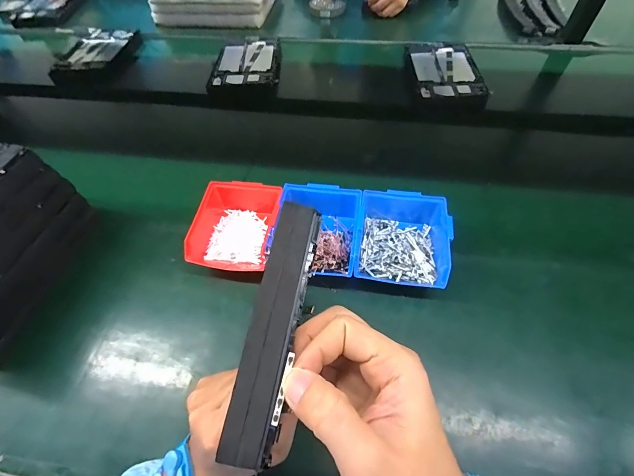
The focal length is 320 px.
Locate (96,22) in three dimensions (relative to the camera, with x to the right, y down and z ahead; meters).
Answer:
(-0.792, -0.776, 1.162)

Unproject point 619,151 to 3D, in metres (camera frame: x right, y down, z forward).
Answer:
(0.681, -0.194, 0.726)

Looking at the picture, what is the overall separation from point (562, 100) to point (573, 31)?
7.16 inches

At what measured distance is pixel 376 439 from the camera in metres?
0.15

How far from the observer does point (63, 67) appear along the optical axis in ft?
2.74

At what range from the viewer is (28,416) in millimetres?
395

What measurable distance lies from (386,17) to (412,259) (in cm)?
87.2

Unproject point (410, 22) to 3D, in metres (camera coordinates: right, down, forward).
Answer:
(0.301, -0.692, 1.040)

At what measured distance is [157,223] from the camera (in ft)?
1.79

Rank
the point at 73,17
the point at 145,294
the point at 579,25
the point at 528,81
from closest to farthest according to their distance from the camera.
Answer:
the point at 145,294
the point at 579,25
the point at 528,81
the point at 73,17

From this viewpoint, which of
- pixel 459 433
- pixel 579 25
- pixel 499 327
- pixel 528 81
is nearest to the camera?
pixel 459 433

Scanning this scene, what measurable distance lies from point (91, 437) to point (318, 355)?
366 mm

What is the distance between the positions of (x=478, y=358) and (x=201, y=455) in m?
0.33

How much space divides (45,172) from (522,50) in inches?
42.79

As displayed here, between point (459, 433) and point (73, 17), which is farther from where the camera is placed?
point (73, 17)

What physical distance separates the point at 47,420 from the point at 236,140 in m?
0.69

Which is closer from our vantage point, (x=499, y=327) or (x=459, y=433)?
(x=459, y=433)

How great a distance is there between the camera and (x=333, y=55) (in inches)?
40.63

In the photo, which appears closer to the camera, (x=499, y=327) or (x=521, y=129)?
(x=499, y=327)

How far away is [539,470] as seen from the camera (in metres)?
0.34

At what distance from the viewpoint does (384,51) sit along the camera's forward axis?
1.06 m

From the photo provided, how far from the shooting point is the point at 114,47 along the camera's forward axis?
905mm

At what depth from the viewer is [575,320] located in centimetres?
42.2
